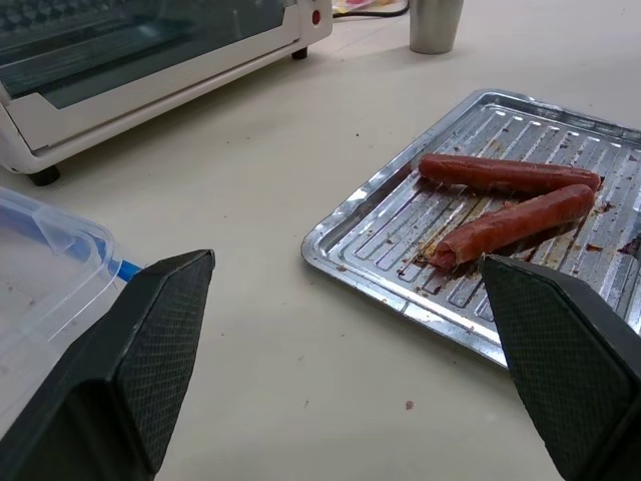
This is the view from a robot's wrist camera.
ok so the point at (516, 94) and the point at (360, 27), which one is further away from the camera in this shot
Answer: The point at (360, 27)
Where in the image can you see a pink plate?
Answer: I can't find the pink plate in this picture.
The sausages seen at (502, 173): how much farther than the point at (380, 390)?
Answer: About 3.2in
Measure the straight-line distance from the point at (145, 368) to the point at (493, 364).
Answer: About 5.2in
